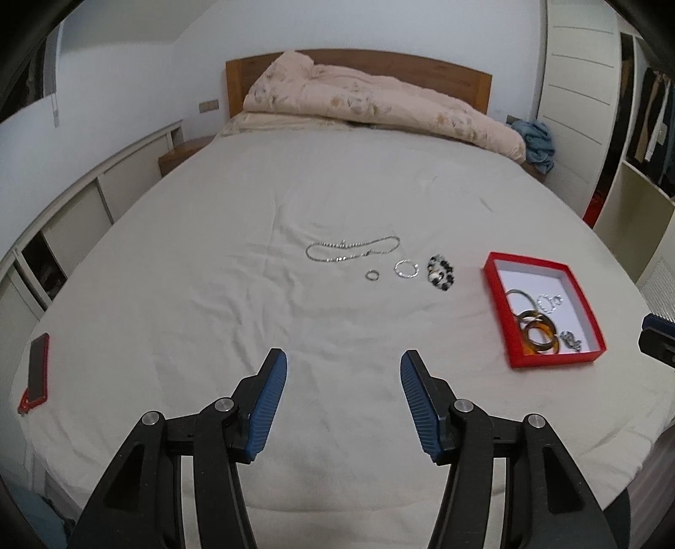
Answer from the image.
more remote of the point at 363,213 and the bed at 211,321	point at 363,213
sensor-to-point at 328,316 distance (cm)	34.0
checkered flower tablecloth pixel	No checkered flower tablecloth visible
